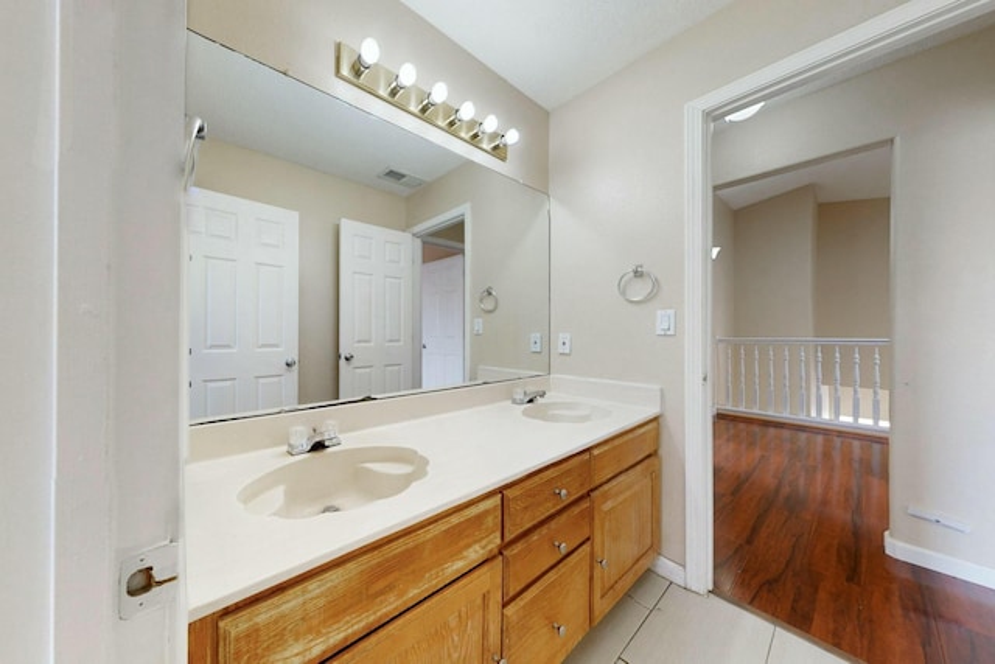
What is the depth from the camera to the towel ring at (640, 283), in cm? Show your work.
Edge pixels: (622, 298), (654, 274)
Real span across the view ~ 18.4 cm
Span in pixels = sqrt((654 - 622)**2 + (298 - 274)**2) = 40 px
Focal length ~ 360 px
Distance = focal length * real span / span in pixels = 360 * 18.4 / 40 = 165.6 cm
